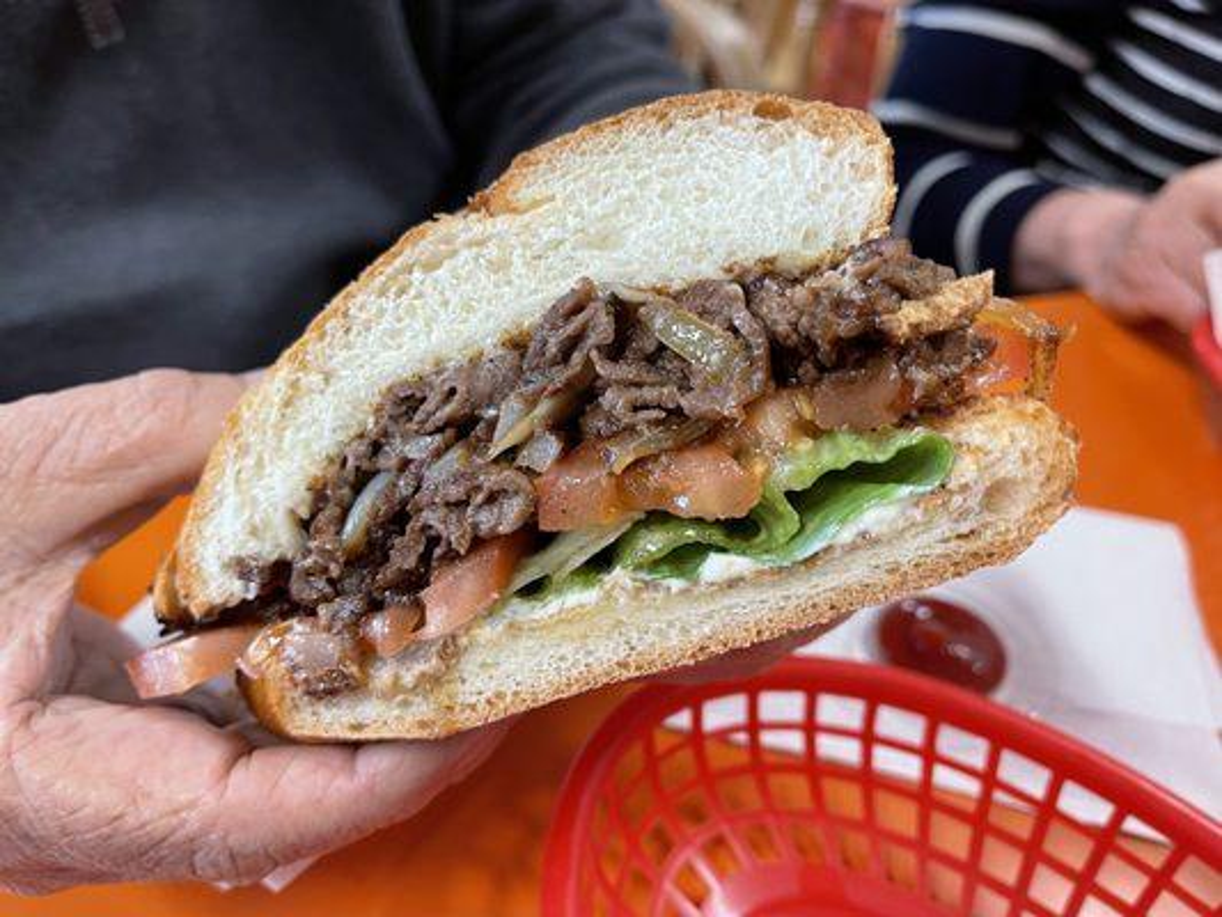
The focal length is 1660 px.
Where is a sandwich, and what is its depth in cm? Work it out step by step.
Position in the image: (611, 436)
Edge pixels: (157, 608), (989, 292)
Size in the image = sqrt((989 - 157)**2 + (608 - 292)**2) = 890 px
True size ~ 13.1 cm
Distance = focal length * true size / size in the image = 1660 * 13.1 / 890 = 24.4 cm
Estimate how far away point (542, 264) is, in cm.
24.3
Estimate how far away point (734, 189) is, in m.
0.244
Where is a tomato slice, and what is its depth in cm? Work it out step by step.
Position in the image: (189, 661)
Edge pixels: (131, 682), (262, 626)
Size in the image = sqrt((262 - 131)**2 + (682 - 626)**2) = 142 px
True size ~ 2.1 cm
Distance = focal length * true size / size in the image = 1660 * 2.1 / 142 = 24.5 cm
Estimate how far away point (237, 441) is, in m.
0.240
